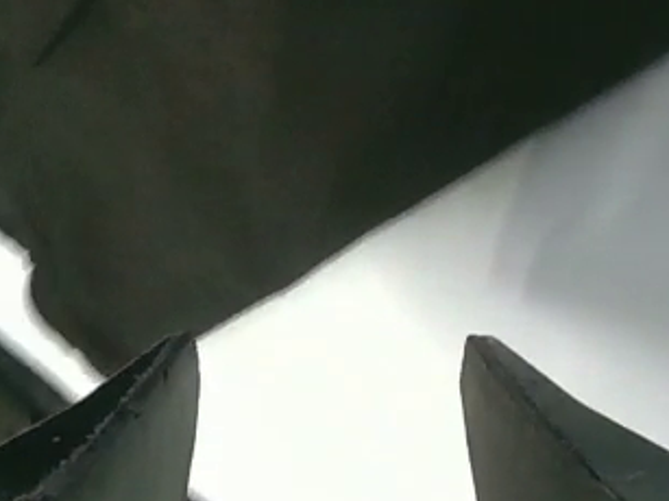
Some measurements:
1. how much deeper in the frame is point (332, 253) than point (79, 489)
Options: 23 cm | 86 cm | 44 cm | 12 cm
12 cm
2. how much deeper in the frame is point (277, 412) than point (663, 81)
Options: 12 cm | 6 cm
12 cm
3. how much deeper in the frame is point (312, 325) than point (639, 478)
Options: 14 cm | 23 cm
14 cm
4. Report the depth value at point (343, 467).
Options: 15 cm | 25 cm | 6 cm | 10 cm
25 cm
5. What distance separates point (332, 253) from point (312, 325)?
Options: 3 cm | 2 cm
3 cm
